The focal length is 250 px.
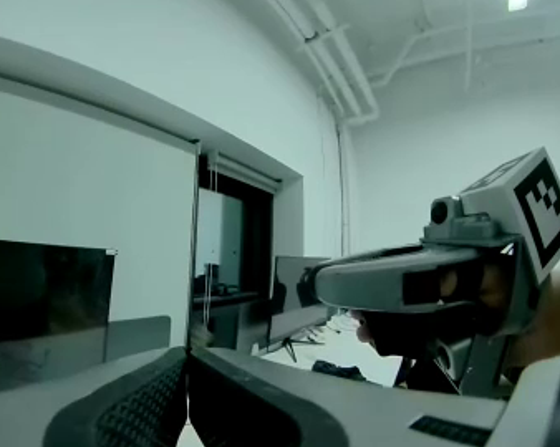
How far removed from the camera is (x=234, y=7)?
60.81 inches

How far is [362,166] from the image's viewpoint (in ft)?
10.39

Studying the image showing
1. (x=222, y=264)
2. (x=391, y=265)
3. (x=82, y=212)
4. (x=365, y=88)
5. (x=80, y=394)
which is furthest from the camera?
(x=365, y=88)

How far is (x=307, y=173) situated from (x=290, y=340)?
52.06 inches

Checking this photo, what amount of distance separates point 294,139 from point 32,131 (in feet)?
5.71

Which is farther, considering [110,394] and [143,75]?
[143,75]

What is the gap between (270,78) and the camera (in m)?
1.82

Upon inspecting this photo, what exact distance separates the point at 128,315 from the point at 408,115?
3.42 meters

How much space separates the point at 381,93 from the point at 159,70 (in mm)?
3016

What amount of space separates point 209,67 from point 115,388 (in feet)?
4.82

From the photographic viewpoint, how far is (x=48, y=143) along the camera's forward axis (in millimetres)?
569

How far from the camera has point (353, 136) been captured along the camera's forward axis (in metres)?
3.23

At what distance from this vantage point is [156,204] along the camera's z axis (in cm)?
96.8

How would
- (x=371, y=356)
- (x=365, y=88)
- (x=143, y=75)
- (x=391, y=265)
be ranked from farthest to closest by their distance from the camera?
(x=365, y=88)
(x=371, y=356)
(x=143, y=75)
(x=391, y=265)

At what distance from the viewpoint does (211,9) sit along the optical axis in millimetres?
1289

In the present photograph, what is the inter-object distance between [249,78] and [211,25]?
412 millimetres

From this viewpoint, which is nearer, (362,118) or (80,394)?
(80,394)

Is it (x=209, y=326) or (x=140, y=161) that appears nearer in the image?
(x=140, y=161)

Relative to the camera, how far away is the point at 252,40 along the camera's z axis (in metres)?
1.69

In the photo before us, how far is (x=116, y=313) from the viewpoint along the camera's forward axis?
0.75 metres

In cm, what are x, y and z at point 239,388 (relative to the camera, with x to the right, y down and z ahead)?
(-1.0, 5.6, 7.6)

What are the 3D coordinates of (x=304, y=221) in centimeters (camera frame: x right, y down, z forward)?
(17.8, -1.9, 192.4)

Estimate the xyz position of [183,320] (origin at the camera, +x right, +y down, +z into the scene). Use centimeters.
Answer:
(-42.1, 45.4, 104.2)
